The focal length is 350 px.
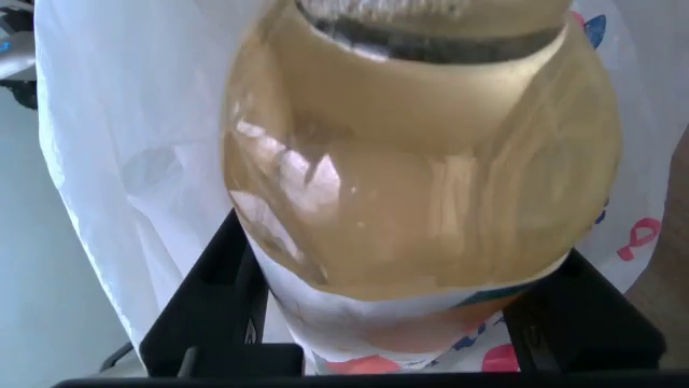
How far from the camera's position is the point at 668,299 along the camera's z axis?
0.601 ft
